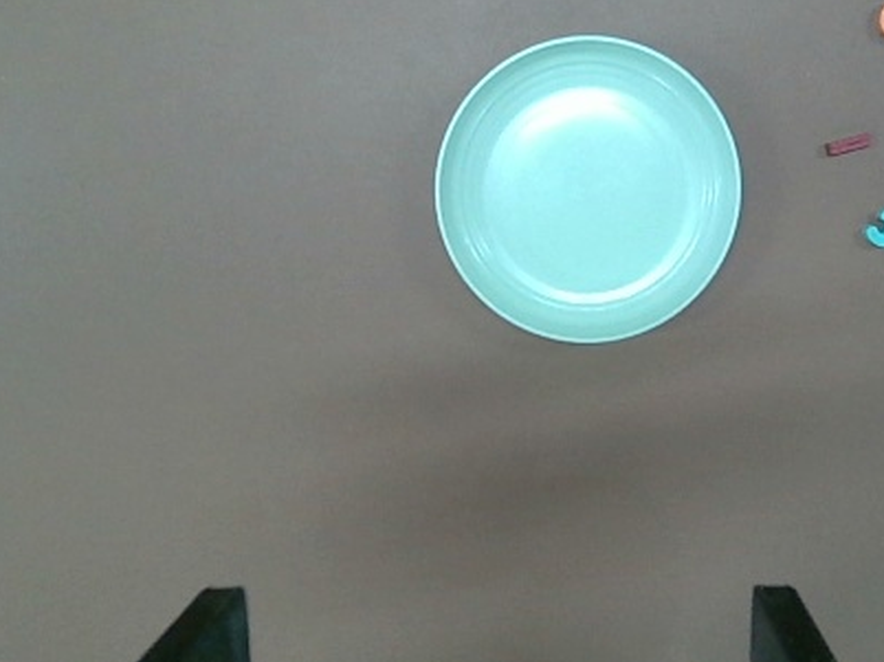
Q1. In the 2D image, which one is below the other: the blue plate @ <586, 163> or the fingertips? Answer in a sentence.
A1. The fingertips appear below the blue plate @ <586, 163> in the 2D image.

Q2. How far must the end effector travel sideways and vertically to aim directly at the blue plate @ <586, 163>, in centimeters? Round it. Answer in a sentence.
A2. The offset is 3 centimetres right and 11 centimetres up.

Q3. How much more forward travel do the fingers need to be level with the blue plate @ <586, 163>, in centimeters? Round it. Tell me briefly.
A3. 41 centimetres in the pointing direction.

